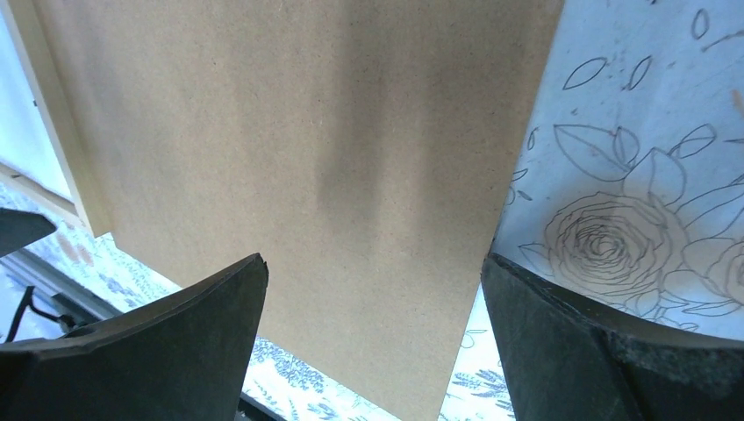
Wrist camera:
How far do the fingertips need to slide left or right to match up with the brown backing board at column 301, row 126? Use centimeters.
The left-right offset of the brown backing board at column 301, row 126 with respect to the end effector is 3.2 centimeters to the left.
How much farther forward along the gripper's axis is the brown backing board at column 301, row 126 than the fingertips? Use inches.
Projected onto the approach axis, the distance from the fingertips to the brown backing board at column 301, row 126 comes to 2.2 inches.
